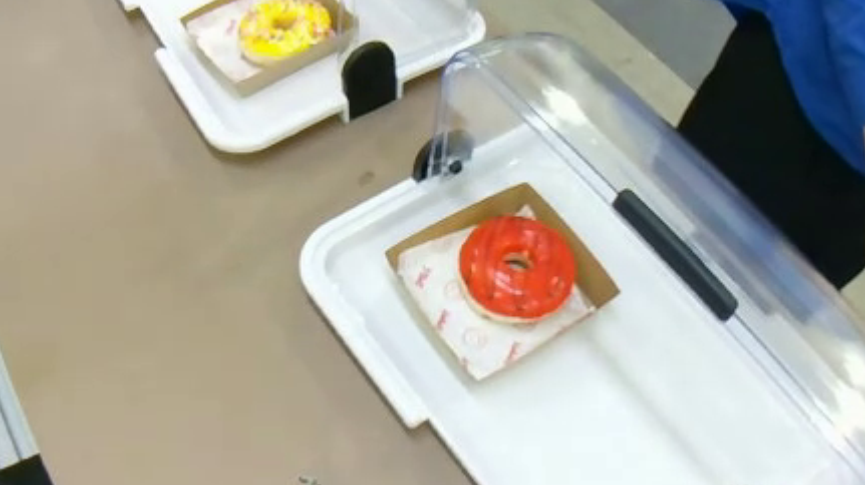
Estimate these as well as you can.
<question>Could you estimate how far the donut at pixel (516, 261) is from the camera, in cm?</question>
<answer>It's 57.0 centimetres away.</answer>
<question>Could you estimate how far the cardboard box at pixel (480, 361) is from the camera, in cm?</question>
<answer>It's 55.1 centimetres away.</answer>
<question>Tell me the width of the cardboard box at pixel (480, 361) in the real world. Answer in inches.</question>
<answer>Around 5.5 inches across.</answer>
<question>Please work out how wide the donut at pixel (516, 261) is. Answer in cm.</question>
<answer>It's about 9.0 centimetres across.</answer>
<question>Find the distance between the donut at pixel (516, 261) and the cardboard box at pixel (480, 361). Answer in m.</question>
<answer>I get 0.084 metres.</answer>
